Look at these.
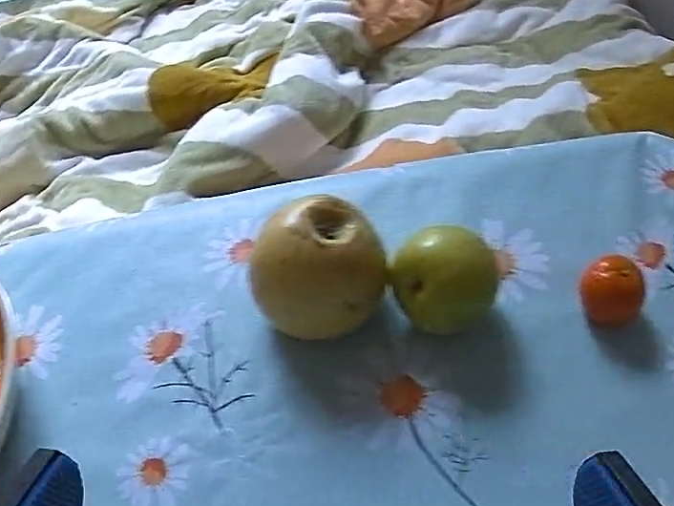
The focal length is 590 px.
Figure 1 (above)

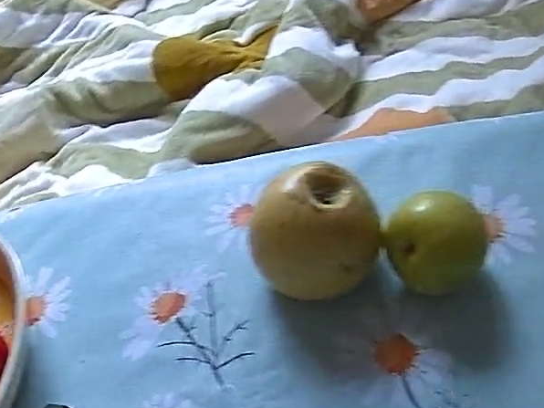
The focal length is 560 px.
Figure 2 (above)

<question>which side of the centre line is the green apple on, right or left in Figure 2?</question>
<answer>right</answer>
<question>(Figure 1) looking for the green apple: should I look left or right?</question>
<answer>right</answer>
